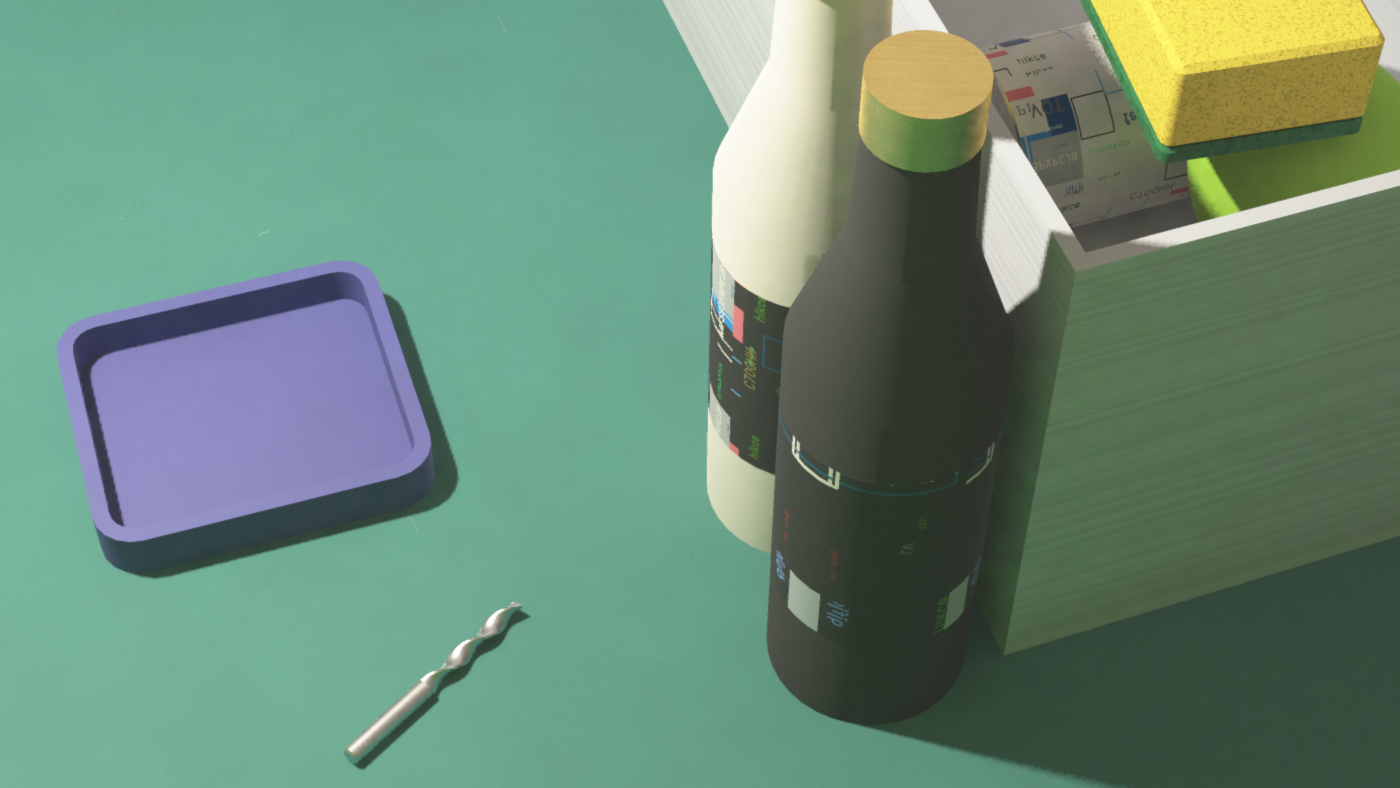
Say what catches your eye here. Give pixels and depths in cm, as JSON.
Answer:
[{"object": "tray", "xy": [243, 416], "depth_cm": 79.6}]

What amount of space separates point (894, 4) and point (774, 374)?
109 millimetres

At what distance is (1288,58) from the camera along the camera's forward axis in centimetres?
70.2

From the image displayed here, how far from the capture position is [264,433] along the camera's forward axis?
79.2 cm

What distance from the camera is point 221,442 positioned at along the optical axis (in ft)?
2.590

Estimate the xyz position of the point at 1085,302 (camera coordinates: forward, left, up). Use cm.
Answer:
(62.5, -9.7, 2.3)

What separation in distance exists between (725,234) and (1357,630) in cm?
23.6

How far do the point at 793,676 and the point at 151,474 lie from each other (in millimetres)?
215

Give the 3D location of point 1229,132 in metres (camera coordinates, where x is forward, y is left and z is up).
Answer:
(0.720, -0.154, 0.076)

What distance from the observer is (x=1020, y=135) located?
799mm

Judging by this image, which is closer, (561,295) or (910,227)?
(910,227)

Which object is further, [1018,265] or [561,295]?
[561,295]

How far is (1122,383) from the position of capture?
65.8cm

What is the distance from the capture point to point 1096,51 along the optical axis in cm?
81.4

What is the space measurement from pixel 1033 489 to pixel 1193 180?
5.85 inches

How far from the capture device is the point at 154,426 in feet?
2.603

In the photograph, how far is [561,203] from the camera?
863mm

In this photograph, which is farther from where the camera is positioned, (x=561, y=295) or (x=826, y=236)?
(x=561, y=295)
